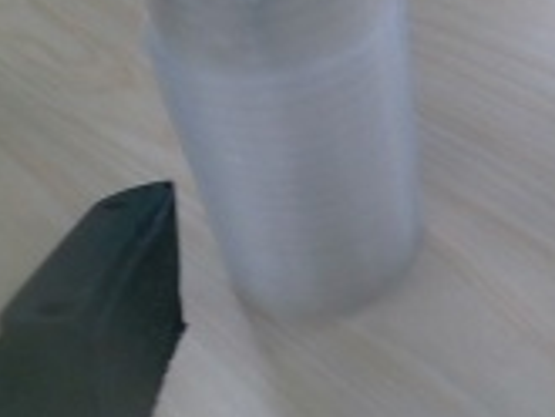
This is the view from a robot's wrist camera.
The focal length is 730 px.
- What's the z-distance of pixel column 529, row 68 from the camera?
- 307 millimetres
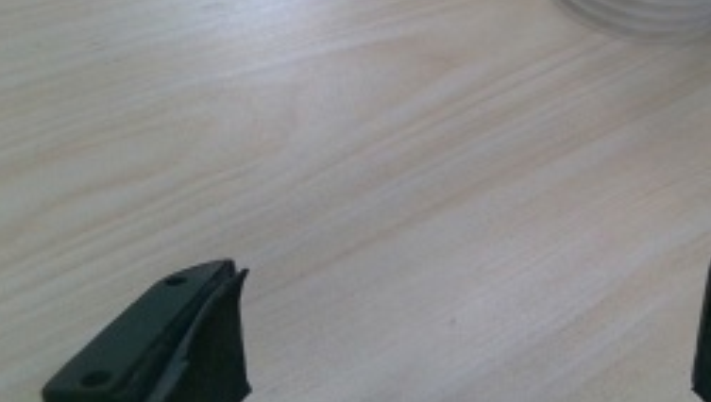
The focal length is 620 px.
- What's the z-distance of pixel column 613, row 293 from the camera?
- 154 millimetres
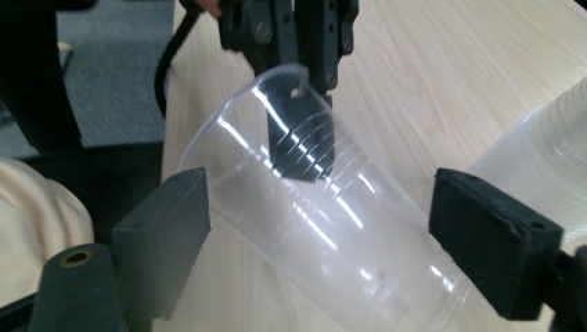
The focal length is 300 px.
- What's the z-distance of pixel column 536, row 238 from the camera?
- 63 millimetres
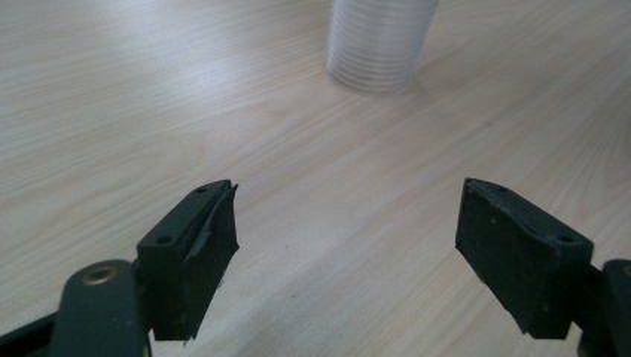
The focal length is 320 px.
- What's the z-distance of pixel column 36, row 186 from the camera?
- 168 millimetres
